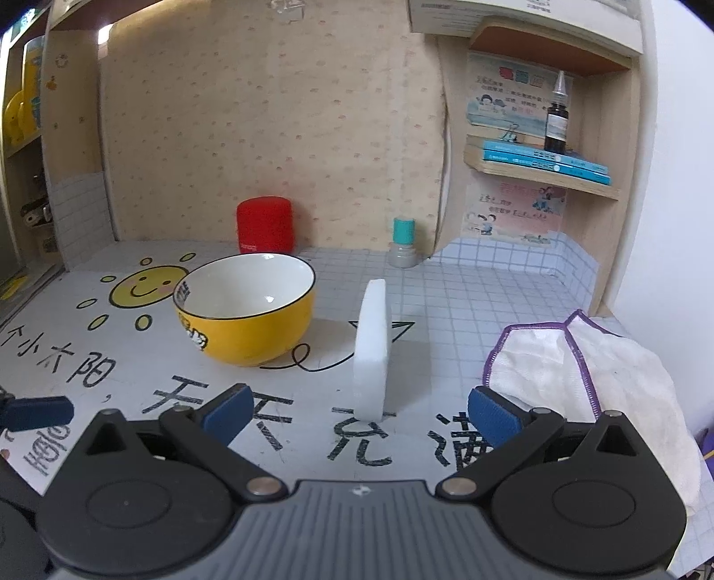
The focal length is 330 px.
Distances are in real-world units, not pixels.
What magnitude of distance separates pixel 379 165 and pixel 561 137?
9.11 inches

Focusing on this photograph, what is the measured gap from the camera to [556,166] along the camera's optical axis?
250mm

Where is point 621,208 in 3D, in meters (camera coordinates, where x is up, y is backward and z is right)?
(0.106, -0.252, 0.272)

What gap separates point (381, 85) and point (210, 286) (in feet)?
1.016

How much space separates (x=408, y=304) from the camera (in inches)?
13.39

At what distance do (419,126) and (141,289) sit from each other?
407mm

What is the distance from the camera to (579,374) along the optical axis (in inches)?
7.79

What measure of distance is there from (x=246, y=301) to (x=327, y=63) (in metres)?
0.313

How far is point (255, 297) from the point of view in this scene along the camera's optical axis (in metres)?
0.285

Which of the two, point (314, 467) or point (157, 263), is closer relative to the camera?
point (314, 467)

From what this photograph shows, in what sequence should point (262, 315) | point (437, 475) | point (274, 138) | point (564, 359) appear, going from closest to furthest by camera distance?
point (437, 475) → point (262, 315) → point (564, 359) → point (274, 138)

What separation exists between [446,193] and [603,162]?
21.1 centimetres

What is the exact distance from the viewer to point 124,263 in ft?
1.406

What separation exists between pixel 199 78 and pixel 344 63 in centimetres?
21.4

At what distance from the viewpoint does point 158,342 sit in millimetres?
270

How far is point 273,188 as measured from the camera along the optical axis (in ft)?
1.438

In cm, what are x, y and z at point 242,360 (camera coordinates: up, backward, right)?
(-3.6, -22.0, -8.3)

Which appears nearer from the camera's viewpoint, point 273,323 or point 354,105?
point 273,323

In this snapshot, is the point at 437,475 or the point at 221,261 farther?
the point at 221,261

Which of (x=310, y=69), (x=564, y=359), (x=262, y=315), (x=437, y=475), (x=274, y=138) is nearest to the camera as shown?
(x=437, y=475)

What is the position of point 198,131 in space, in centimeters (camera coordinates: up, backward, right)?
(26.3, -39.5, -23.9)

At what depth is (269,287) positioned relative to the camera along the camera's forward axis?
0.283m

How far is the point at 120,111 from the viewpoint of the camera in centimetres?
37.3
